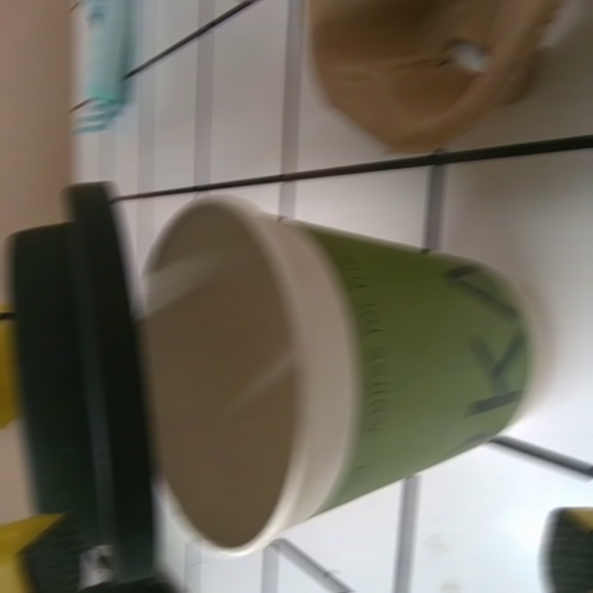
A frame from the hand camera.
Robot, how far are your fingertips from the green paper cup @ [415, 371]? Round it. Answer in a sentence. The gap between the jaw tips and the green paper cup @ [415, 371] is about 5 centimeters.
